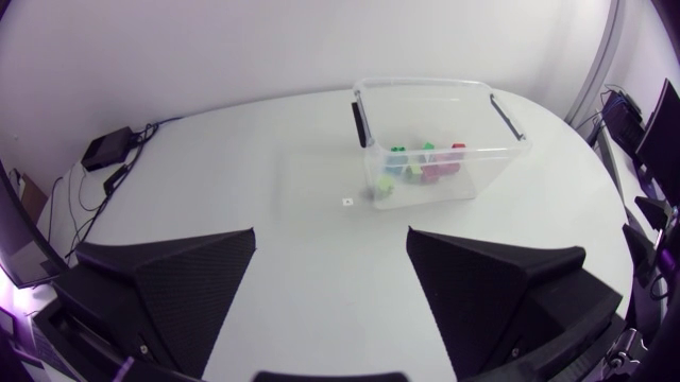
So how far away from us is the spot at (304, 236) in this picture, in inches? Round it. About 16 inches
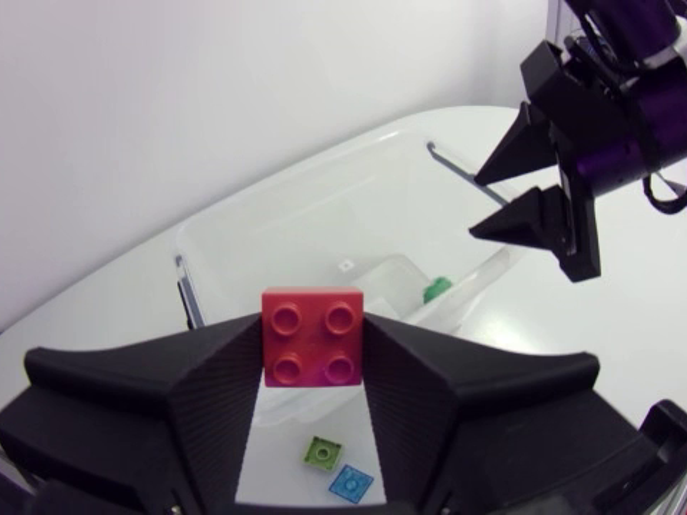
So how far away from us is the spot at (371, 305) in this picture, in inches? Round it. About 16 inches
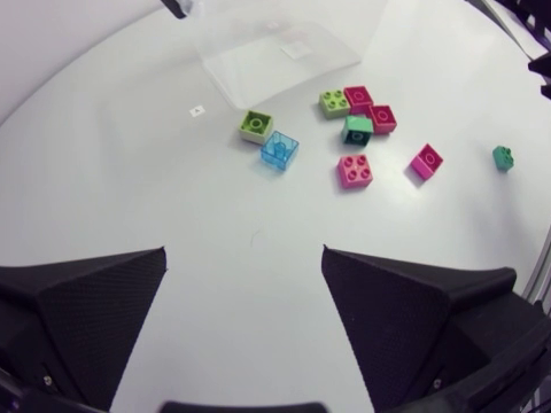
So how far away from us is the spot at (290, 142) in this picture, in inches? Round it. About 11 inches
